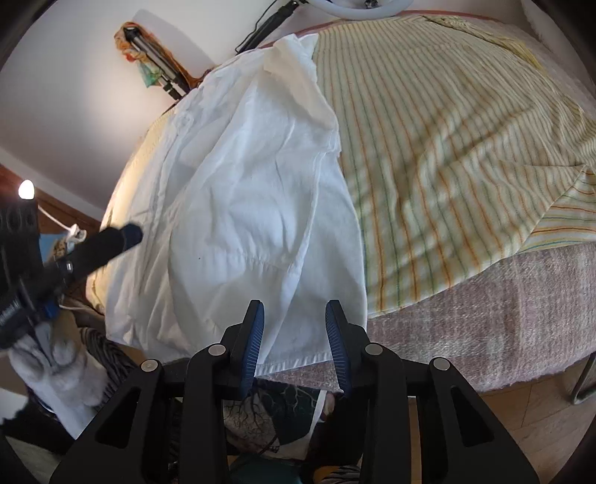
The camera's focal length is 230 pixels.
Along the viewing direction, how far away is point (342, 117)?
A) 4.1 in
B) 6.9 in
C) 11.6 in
B) 6.9 in
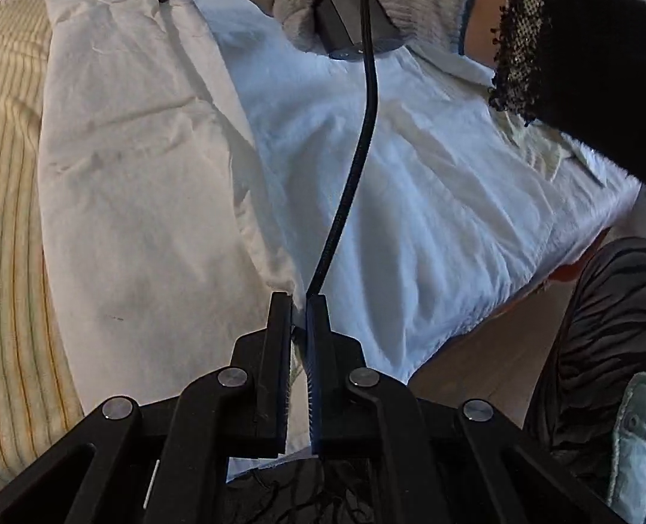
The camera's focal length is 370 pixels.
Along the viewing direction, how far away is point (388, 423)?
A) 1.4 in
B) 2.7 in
B) 2.7 in
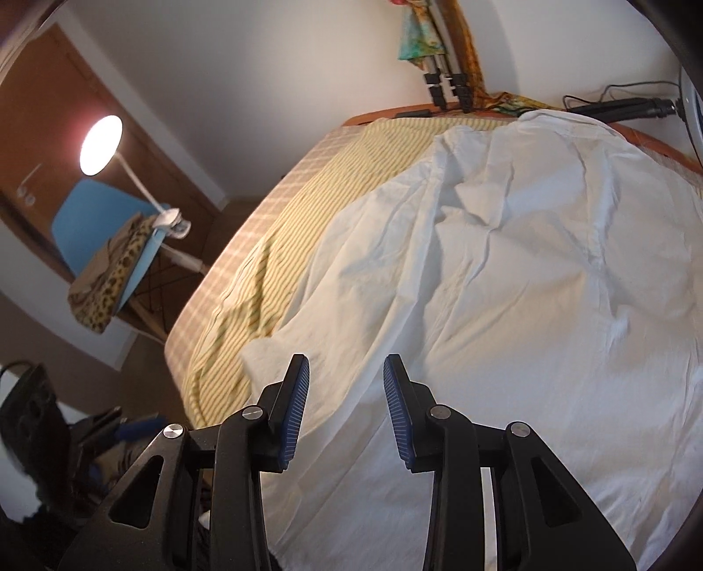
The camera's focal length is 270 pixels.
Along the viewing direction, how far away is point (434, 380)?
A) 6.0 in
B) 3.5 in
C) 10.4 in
A) 6.0 in
